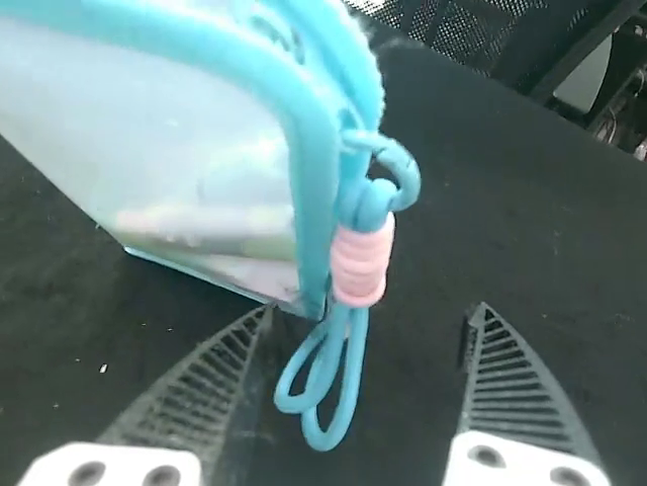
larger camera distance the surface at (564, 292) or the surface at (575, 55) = The surface at (575, 55)
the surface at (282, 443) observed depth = 8.5 in
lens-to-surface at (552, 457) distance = 3.0 in
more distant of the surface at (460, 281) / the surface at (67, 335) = The surface at (460, 281)
